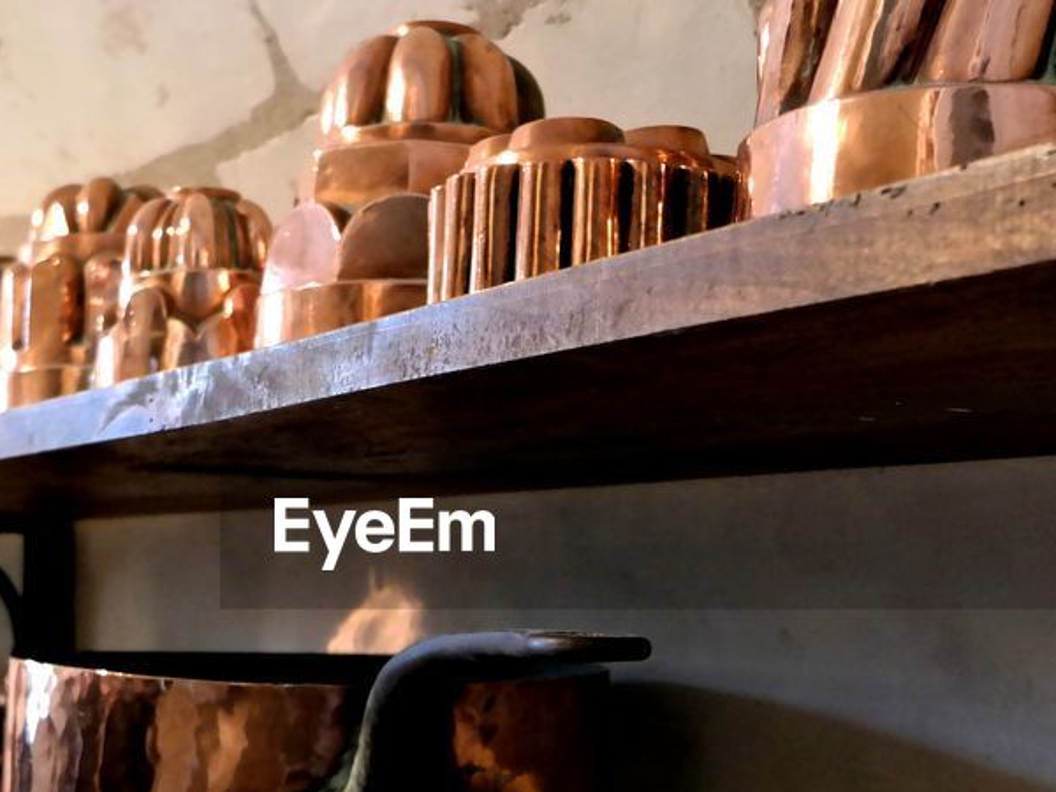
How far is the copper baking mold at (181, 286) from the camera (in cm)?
75.8
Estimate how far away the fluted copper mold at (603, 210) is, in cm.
49.5
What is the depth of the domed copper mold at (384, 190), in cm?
65.2
